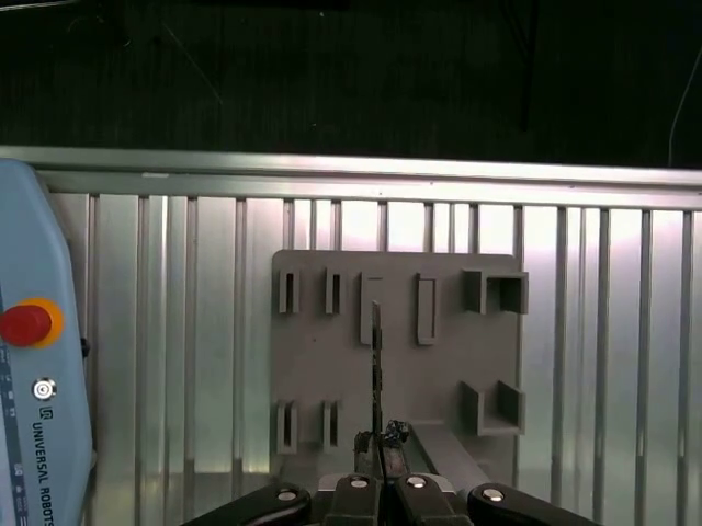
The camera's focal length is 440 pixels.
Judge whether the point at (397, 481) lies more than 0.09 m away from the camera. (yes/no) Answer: Yes
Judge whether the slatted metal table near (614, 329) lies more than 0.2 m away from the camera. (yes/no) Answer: Yes
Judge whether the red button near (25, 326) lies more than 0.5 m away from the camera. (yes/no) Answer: No
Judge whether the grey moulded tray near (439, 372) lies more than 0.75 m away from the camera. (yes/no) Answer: No
